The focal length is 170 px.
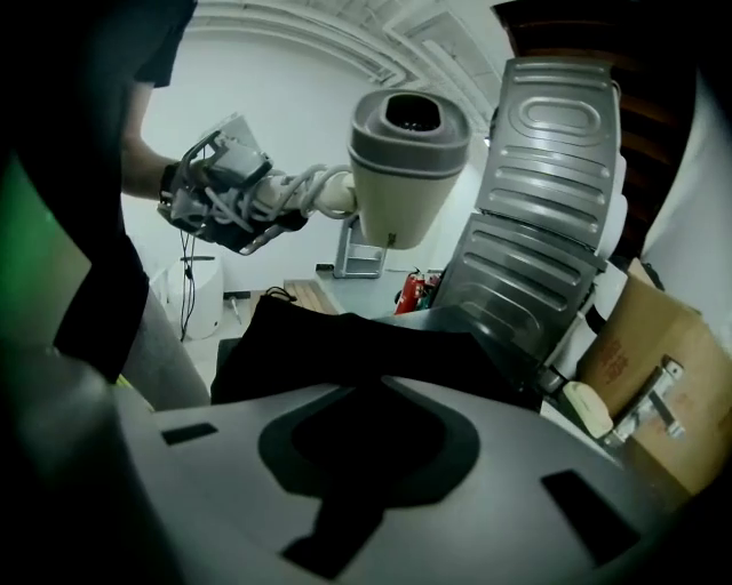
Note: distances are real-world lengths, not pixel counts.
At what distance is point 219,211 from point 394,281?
2172mm

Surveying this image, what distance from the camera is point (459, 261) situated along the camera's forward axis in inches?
26.58

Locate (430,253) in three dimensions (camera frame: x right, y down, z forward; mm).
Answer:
(1022, -649, 2901)

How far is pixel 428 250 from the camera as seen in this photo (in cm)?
284.3

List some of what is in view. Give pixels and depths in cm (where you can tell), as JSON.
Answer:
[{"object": "black bag", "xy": [331, 342]}, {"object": "dryer", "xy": [405, 166], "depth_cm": 7.0}]

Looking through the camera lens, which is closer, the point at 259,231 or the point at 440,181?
the point at 440,181

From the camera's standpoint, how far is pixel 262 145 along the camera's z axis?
1.066m

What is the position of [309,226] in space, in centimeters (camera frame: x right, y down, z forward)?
(-64.0, -64.2, 163.0)

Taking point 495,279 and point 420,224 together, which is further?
point 495,279

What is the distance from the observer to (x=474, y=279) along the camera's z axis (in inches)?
24.82

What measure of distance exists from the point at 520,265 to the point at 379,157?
0.654 metres

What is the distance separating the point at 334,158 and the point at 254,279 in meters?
1.465

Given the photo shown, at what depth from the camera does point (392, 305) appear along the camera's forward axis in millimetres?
1745

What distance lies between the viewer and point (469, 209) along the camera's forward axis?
296.4cm

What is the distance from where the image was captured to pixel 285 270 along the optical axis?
1.714 meters

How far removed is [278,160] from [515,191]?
172.3cm

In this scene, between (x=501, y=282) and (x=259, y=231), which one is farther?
(x=501, y=282)

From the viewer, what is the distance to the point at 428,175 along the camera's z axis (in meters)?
0.073
